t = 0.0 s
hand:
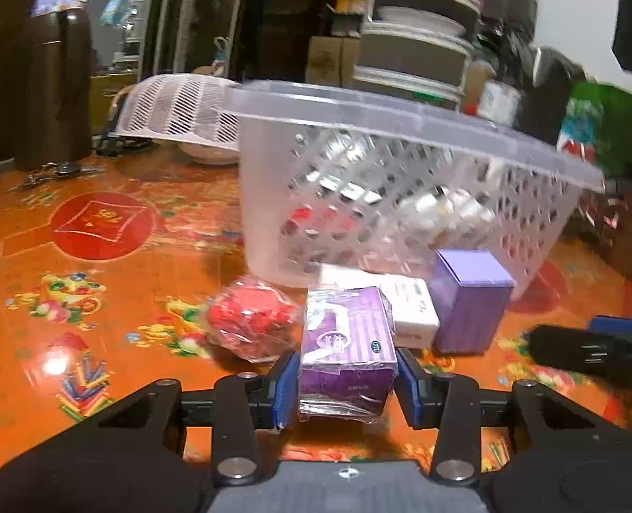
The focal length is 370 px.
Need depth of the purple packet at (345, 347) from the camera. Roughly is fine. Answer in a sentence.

Along the camera's viewing axis, the purple packet at (345, 347) is 0.13 m out.

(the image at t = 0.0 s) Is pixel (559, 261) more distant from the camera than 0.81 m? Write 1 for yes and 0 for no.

0

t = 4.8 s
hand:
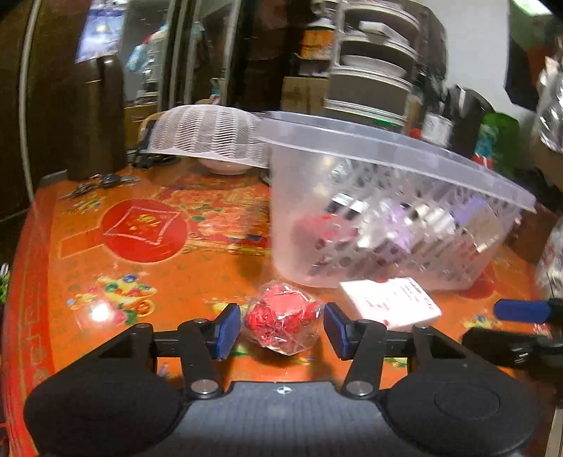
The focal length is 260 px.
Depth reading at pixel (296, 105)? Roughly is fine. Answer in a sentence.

The estimated depth of pixel (296, 105) from the camera is 1.20 m.

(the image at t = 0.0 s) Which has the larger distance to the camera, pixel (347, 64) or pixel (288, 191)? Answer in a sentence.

Depth comparison of pixel (347, 64) and pixel (288, 191): the farther is pixel (347, 64).

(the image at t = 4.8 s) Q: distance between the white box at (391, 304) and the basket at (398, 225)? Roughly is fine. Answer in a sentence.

The 3D distance between the white box at (391, 304) and the basket at (398, 225) comes to 0.06 m.

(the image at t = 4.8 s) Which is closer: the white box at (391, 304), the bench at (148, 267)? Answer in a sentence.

Depth-wise, of the white box at (391, 304) and the bench at (148, 267), the nearer is the white box.

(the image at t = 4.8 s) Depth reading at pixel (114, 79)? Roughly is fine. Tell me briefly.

The range from the camera to pixel (114, 79) is 0.34 m.

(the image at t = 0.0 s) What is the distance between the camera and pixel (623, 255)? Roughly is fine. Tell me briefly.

The depth of pixel (623, 255) is 0.38 m.

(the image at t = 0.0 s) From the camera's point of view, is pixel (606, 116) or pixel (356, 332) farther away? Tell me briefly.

For pixel (356, 332) versus pixel (606, 116), the deeper object is pixel (606, 116).

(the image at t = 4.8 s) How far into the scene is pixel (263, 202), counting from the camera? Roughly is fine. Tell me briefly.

The camera is separated from pixel (263, 202) by 0.37 m.

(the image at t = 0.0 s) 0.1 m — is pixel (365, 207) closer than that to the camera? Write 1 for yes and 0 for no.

0

